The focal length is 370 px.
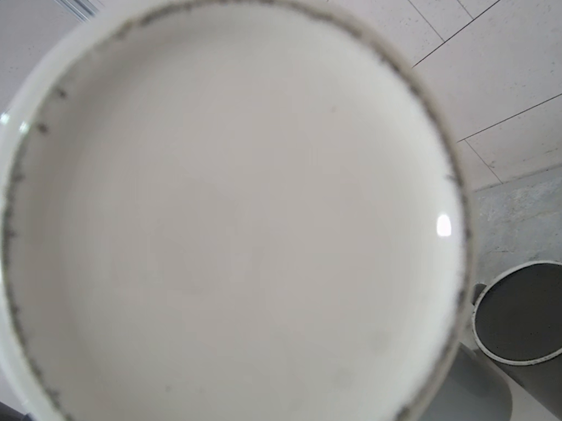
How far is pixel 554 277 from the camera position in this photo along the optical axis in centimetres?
25.6

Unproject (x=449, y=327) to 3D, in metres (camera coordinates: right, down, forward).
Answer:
(0.031, 0.021, 0.068)

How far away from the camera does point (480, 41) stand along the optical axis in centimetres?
43.0

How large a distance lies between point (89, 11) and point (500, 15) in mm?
720

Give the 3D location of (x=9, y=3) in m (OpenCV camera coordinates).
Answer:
(-0.520, -0.370, 0.715)

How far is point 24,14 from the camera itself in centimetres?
72.2

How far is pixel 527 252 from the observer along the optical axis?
1.355ft

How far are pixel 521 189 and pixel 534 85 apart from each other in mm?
119

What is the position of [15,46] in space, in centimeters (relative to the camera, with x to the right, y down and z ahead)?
(-50.7, -29.1, 70.6)

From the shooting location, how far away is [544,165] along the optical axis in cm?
49.7

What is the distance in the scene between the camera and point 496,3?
1.299ft

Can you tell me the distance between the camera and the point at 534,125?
466mm

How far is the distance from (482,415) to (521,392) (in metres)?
0.04

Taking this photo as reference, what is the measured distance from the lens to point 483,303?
0.29 metres

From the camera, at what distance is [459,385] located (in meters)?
0.30

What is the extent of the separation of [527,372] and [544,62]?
1.054 ft

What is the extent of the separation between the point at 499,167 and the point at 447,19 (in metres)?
0.21

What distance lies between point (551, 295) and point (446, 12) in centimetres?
31.0
